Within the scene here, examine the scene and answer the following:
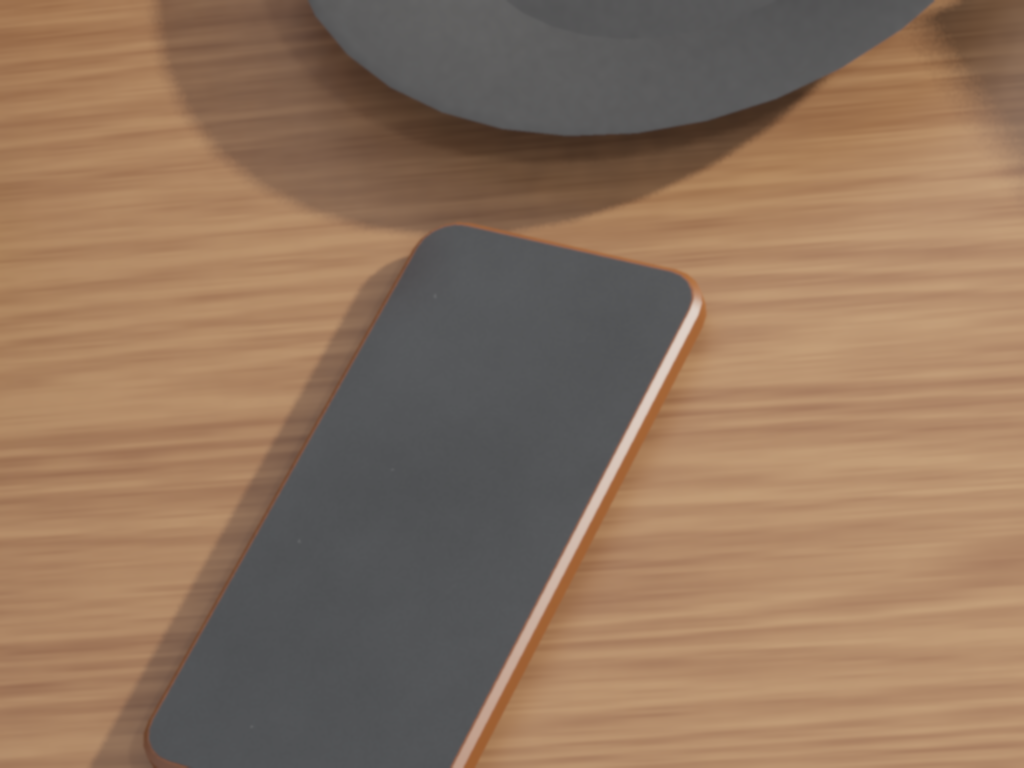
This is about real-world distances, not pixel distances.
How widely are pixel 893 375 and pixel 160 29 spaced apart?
23.7 cm

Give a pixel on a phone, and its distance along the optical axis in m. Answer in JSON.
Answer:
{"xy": [433, 511], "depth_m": 1.022}

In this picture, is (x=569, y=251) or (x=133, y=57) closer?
(x=569, y=251)

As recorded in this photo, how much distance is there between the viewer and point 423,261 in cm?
106.8

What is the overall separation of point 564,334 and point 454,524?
0.185 ft

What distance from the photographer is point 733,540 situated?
1.006m

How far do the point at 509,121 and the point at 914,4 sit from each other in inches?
3.98

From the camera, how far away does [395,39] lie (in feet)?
3.619

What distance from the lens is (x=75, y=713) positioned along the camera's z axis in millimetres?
1025

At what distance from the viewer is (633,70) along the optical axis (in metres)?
1.084

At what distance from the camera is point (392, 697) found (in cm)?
99.5

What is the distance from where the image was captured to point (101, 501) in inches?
41.76

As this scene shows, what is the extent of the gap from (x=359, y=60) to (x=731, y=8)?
0.093 metres

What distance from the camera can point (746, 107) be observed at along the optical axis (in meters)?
1.056

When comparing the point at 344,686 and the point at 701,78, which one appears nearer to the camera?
the point at 344,686

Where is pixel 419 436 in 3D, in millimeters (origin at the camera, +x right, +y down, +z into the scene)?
(-22, 12, 1037)

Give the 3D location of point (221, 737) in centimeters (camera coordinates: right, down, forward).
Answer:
(-6.5, 7.9, 100.0)

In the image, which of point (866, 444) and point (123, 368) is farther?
point (123, 368)
